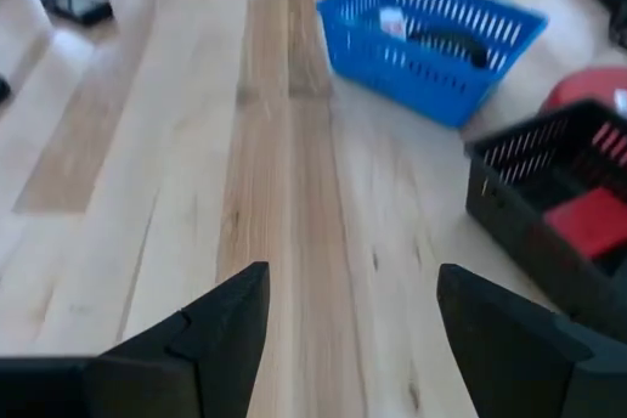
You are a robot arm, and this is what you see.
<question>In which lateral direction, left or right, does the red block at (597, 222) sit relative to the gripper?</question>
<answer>right</answer>
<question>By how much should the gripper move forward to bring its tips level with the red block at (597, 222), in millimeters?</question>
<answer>122</answer>
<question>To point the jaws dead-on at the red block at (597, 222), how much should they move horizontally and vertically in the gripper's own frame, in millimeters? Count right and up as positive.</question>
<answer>[157, -33]</answer>
